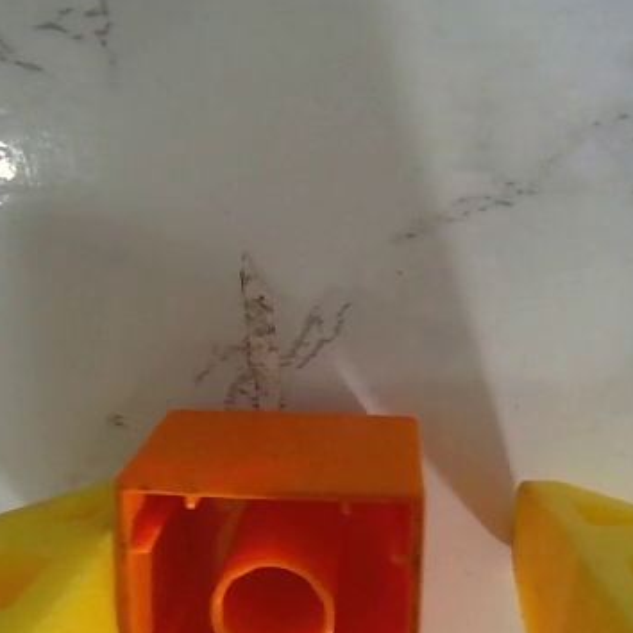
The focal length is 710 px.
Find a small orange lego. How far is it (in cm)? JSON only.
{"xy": [269, 542], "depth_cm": 7.7}
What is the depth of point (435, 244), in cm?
8.8
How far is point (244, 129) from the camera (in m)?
0.088
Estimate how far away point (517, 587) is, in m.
0.094
